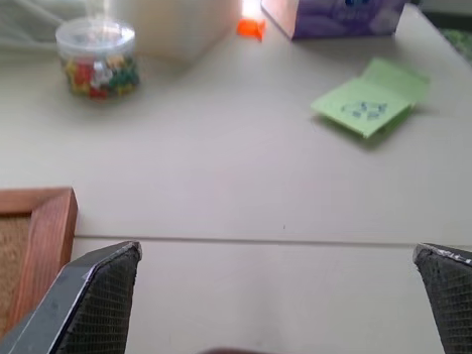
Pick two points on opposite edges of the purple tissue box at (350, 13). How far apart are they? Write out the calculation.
True span ≈ 14.6 cm
Endpoints: (266, 13), (400, 13)
Span in the image = 400 − 266 = 134 px
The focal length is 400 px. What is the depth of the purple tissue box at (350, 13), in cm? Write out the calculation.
Distance from the camera = focal length × true span / span in the image = 400 × 14.6 / 134 = 43.6 cm
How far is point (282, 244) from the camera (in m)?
0.215
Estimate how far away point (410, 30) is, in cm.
47.2
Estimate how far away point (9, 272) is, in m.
0.185
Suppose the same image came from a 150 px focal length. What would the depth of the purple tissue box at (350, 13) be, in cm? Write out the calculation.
Distance from the camera = focal length × true span / span in the image = 150 × 14.6 / 134 = 16.3 cm
